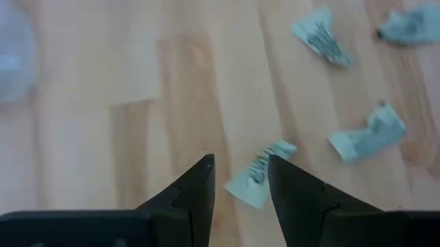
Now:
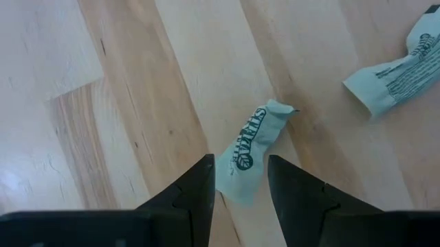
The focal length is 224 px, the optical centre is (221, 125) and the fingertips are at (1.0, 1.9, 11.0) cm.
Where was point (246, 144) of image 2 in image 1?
[261, 166]
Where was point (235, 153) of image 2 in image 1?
[252, 171]
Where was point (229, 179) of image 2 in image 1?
[245, 189]
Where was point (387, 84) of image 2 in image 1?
[354, 143]
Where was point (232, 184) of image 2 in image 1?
[248, 194]
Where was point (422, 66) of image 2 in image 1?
[375, 137]
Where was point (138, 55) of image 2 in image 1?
[192, 89]
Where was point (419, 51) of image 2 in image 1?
[373, 127]
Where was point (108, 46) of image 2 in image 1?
[170, 75]
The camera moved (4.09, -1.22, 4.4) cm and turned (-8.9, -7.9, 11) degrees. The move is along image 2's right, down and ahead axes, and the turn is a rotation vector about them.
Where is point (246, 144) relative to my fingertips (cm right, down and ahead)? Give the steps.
Same point in image 1: (261, 166)
Lens distortion: small
Corrected for the turn = (261, 166) rotated by (8.9, 7.9, -11) degrees = (297, 120)
Disparity in x = 297 − 246 = 51 px
Pixels from centre = 297 − 221 = 76 px
Depth = (focal length × move right − pixels from centre × move ahead) ÷ disparity = (224 × 4.09 − 76 × 4.4) ÷ 51 = (916.16 − 334.4) ÷ 51 = 581.76 ÷ 51 = 11.4 cm
Right of the camera = (x − centre x) × depth ÷ focal length = (246 − 221) × 11.4 ÷ 224 = 1.3 cm
Down from the camera = (y − centre y) × depth ÷ focal length = (144 − 125) × 11.4 ÷ 224 = 1.0 cm
Offset = (right, down, depth) − fingertips = (1.3, 1.0, 11.4) − (1.0, 1.9, 11.0) = (0.3, -0.9, 0.4) cm
Would the fingertips close on that exact spot? maybe
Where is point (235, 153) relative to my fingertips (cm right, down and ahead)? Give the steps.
Same point in image 1: (252, 171)
Lens distortion: small
Corrected for the turn = (252, 171) rotated by (8.9, 7.9, -11) degrees = (288, 127)
Disparity in x = 288 − 235 = 53 px
Pixels from centre = 288 − 221 = 67 px
Depth = (focal length × move right − pixels from centre × move ahead) ÷ disparity = (224 × 4.09 − 67 × 4.4) ÷ 53 = (916.16 − 294.8) ÷ 53 = 621.36 ÷ 53 = 11.7 cm
Right of the camera = (x − centre x) × depth ÷ focal length = (235 − 221) × 11.7 ÷ 224 = 0.7 cm
Down from the camera = (y − centre y) × depth ÷ focal length = (153 − 125) × 11.7 ÷ 224 = 1.5 cm
Offset = (right, down, depth) − fingertips = (0.7, 1.5, 11.7) − (1.0, 1.9, 11.0) = (-0.3, -0.4, 0.7) cm
Would the fingertips close on that exact spot? maybe
